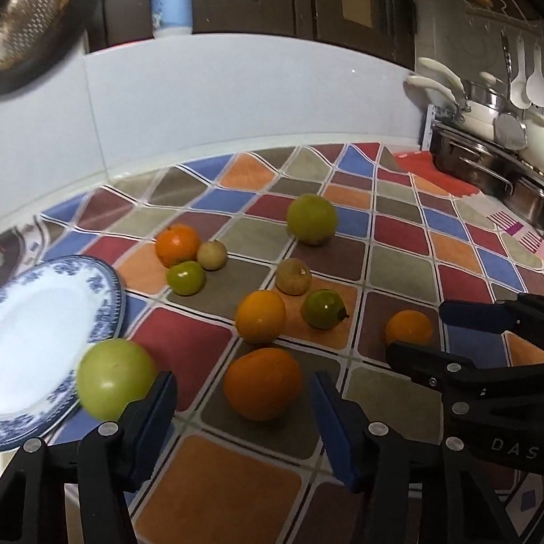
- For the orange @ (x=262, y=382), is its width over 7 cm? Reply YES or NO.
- NO
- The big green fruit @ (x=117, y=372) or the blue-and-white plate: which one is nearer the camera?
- The big green fruit is nearer the lens.
